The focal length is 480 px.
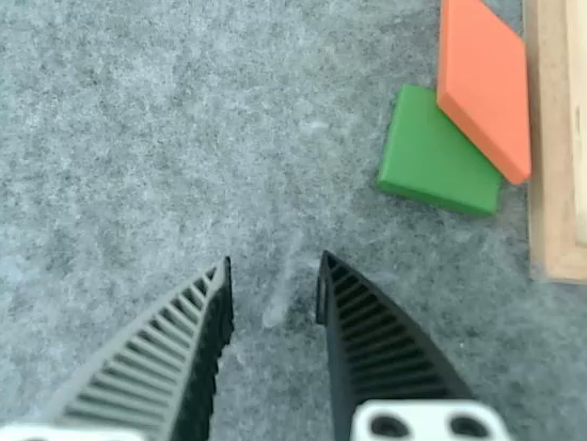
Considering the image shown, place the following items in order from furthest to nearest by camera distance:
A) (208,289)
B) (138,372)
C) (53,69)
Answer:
(53,69) > (208,289) > (138,372)

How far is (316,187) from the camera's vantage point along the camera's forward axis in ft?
0.510

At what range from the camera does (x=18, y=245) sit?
15.0cm

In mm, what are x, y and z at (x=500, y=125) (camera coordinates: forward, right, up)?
(140, 59, 27)

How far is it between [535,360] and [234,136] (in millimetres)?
115

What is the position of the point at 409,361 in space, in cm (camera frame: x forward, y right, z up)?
(9.2, 2.2, -2.6)

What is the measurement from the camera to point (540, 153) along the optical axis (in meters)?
0.149

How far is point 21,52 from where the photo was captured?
0.530 feet

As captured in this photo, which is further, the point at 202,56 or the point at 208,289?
the point at 202,56

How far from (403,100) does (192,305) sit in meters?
0.091

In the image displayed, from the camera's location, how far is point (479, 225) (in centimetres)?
15.4

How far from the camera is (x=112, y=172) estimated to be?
0.155 m

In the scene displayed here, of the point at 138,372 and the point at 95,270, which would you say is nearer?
the point at 138,372

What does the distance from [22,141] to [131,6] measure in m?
0.059

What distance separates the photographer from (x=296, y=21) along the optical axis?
16.5cm

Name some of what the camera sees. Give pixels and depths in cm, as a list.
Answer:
- orange parallelogram (487, 77): 14.6 cm

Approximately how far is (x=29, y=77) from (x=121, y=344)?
11.2cm

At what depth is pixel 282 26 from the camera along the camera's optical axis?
0.165 metres
